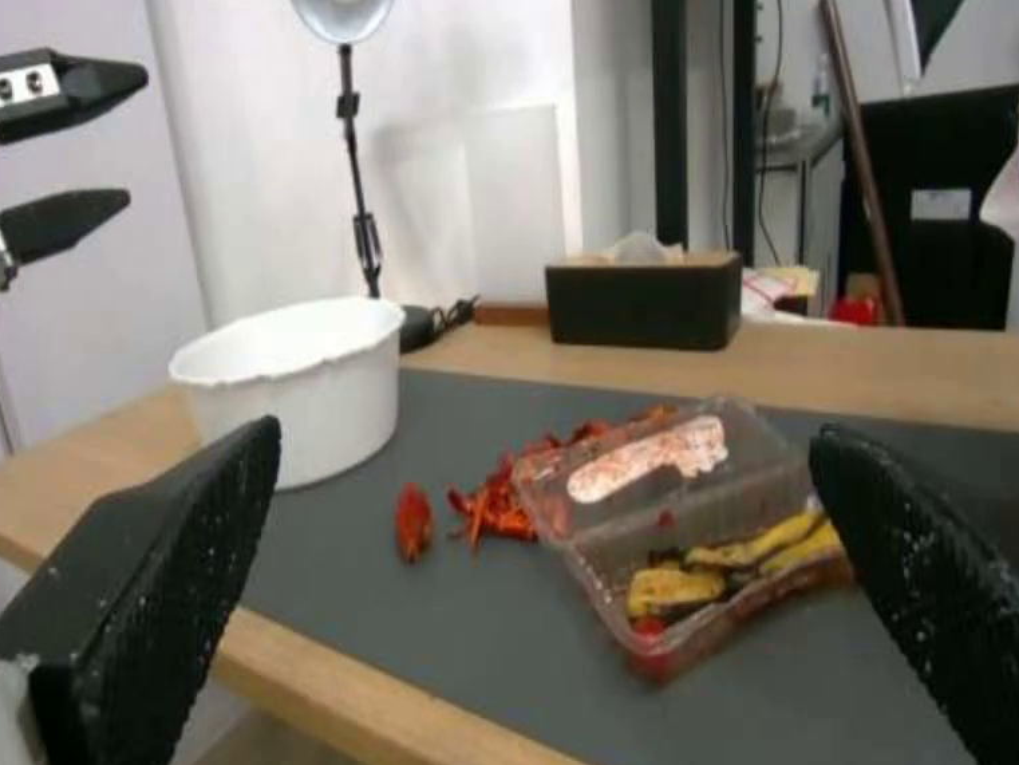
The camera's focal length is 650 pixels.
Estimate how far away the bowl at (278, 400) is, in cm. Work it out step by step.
True size ≈ 19.0 cm
Edges: (196, 424), (397, 366)
Size in pixels = √((397 - 196)² + (424 - 366)²) = 209 px
Depth = focal length · true size / size in pixels = 650 · 19.0 / 209 = 59.1 cm
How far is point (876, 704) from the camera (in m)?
0.334
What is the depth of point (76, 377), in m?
1.247
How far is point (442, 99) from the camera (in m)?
1.016
